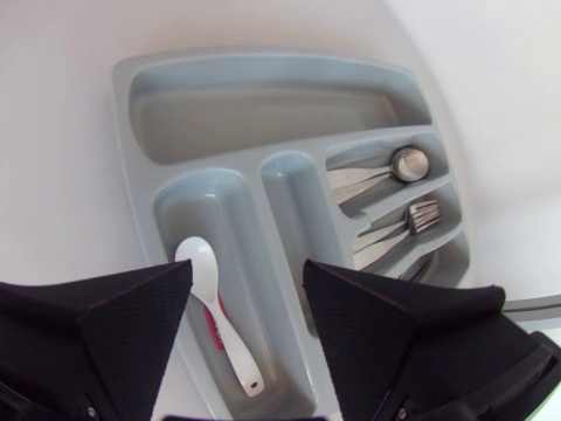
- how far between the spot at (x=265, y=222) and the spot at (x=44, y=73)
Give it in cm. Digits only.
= 20.8
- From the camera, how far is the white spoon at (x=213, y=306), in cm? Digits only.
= 16.1
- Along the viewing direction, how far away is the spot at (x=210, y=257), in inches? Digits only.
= 6.4
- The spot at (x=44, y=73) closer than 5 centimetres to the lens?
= no
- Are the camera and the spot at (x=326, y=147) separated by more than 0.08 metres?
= yes
